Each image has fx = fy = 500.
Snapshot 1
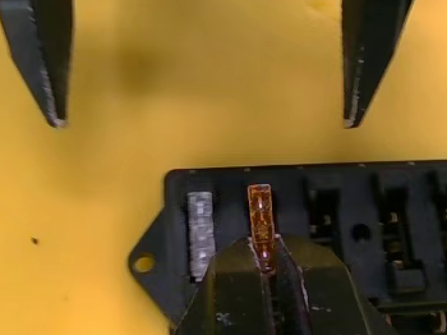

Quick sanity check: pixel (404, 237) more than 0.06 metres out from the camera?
Yep
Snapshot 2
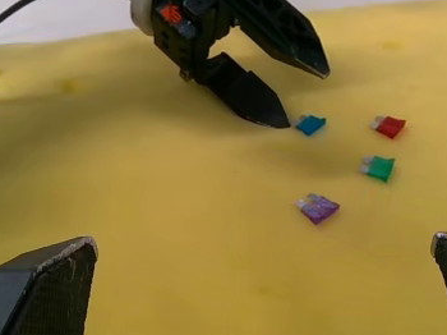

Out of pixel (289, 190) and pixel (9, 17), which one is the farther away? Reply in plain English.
Of pixel (289, 190) and pixel (9, 17), the one farther from the camera is pixel (9, 17).
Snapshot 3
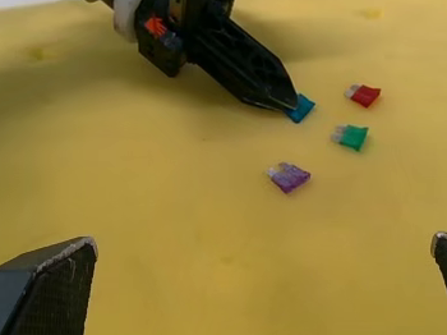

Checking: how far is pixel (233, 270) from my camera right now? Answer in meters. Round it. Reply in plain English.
By my estimate, pixel (233, 270) is 0.23 metres from the camera.
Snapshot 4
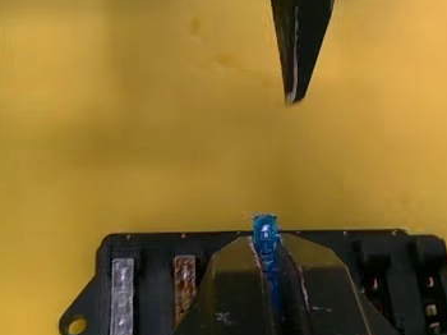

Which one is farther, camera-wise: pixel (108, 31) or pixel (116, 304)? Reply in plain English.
Looking at pixel (108, 31) and pixel (116, 304), the one further back is pixel (108, 31).
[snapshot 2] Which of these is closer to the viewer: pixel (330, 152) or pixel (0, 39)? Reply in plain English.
Between pixel (330, 152) and pixel (0, 39), the one more in the foreground is pixel (330, 152).
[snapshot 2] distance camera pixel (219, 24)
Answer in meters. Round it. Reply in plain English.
In camera coordinates, pixel (219, 24) has a depth of 0.31 metres.
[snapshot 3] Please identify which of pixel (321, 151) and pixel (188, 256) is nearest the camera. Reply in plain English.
From the camera's viewpoint, the closer of pixel (321, 151) and pixel (188, 256) is pixel (188, 256).
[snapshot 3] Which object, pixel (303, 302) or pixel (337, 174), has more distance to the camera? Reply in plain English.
In terms of distance to the camera, between pixel (303, 302) and pixel (337, 174) the larger belongs to pixel (337, 174).
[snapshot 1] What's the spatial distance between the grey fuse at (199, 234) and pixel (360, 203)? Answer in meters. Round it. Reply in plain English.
Measured in 3D, the distance from the grey fuse at (199, 234) to pixel (360, 203) is 0.04 metres.
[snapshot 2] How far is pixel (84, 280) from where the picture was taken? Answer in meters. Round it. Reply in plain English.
The distance between the camera and pixel (84, 280) comes out to 0.10 metres.
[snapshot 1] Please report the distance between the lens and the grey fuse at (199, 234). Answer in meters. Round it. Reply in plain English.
The picture puts the grey fuse at (199, 234) at a depth of 0.12 metres.
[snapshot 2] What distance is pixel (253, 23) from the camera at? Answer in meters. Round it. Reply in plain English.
The estimated depth of pixel (253, 23) from the camera is 0.29 metres.
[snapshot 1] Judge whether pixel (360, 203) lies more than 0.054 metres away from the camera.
Yep
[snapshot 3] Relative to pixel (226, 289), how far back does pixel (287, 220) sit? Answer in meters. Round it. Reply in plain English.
The camera's distance to pixel (287, 220) is greater than its distance to pixel (226, 289) by 0.03 metres.
